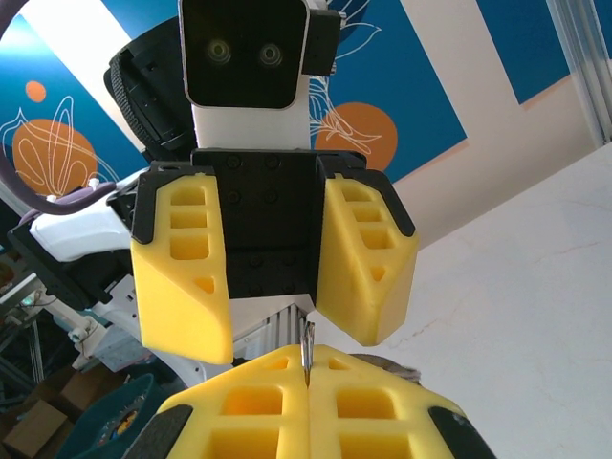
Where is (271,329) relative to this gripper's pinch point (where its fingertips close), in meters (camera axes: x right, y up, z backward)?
(-0.075, -0.188, -0.741)

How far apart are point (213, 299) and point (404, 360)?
52.6 centimetres

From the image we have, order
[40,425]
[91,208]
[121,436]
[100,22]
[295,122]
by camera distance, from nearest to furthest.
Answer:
1. [295,122]
2. [91,208]
3. [100,22]
4. [121,436]
5. [40,425]

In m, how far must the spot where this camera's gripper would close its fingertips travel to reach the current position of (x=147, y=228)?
0.059

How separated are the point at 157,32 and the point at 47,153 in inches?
25.75

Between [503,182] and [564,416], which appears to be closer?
[564,416]

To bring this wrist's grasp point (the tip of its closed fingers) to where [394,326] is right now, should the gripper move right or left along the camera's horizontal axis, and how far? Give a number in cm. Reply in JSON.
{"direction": "right", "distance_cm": 2.6}

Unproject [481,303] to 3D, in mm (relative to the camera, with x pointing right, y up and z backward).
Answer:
(264, -110, -556)

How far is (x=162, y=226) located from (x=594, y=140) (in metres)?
0.884

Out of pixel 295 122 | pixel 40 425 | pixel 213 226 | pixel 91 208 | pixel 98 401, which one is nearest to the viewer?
pixel 213 226

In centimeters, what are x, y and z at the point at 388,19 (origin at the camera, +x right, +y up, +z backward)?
(14.4, 35.8, -63.6)

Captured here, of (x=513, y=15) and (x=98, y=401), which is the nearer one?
(x=513, y=15)

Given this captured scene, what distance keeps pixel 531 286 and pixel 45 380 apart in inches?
121.56

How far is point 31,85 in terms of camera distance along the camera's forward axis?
0.653 meters

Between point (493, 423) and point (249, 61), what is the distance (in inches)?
17.92

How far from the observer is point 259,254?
0.168 metres

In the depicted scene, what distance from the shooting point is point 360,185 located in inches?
5.62

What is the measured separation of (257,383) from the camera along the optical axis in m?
0.072

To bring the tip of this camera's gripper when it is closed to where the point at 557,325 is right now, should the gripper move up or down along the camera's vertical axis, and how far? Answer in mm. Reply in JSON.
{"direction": "down", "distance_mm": 85}

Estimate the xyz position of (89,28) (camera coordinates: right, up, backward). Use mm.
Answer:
(-358, 336, -620)

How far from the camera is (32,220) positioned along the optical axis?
1.310 ft

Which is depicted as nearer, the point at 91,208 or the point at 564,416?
the point at 91,208

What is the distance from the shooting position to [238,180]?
0.155 meters

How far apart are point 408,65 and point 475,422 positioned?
1.859 ft

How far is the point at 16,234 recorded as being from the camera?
390mm

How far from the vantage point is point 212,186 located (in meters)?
0.129

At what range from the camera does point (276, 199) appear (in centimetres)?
16.2
